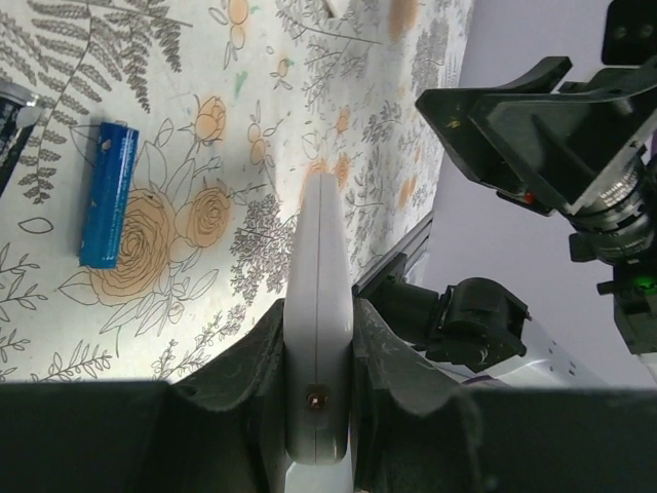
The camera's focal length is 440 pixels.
Could you check if pixel (347, 283) is closer to the camera than 60mm? True or false?
False
What depth does the camera see pixel (281, 265) at?
265mm
nearer the camera? pixel (92, 377) or pixel (235, 368)
Pixel (235, 368)
Between pixel (237, 387) and pixel (92, 378), which is at greater depth?
Pixel (92, 378)
Determine whether pixel (169, 234) is positioned at a distance of less than 80mm from the camera. True or false?
False
Now find how far pixel (169, 234) is from pixel (281, 265).
104mm
